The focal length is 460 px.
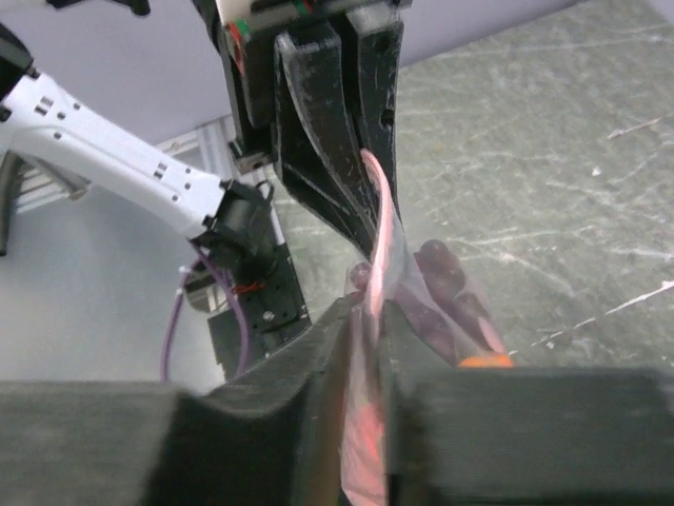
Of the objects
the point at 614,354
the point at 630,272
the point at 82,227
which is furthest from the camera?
the point at 82,227

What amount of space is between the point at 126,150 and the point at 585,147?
57.8 cm

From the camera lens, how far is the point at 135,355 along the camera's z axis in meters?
0.62

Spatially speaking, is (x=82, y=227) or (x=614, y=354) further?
(x=82, y=227)

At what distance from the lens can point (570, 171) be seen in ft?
1.98

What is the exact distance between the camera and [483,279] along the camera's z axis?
56.1 cm

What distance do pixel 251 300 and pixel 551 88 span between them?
21.70 inches

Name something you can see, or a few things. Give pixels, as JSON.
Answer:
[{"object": "grapes", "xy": [445, 296]}, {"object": "strip", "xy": [376, 317]}]

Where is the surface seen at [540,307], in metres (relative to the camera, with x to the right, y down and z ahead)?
(0.246, 0.065, 0.528)

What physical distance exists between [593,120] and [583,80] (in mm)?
84

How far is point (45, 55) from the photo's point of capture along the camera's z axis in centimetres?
62.9

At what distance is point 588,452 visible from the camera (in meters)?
0.03

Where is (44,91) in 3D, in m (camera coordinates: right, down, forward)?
(-0.251, -0.140, 0.419)

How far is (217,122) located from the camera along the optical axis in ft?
2.60

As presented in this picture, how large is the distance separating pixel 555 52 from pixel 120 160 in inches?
26.10

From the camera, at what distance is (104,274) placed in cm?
69.2

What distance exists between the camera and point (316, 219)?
0.66 meters

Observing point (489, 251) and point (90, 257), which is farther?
point (90, 257)
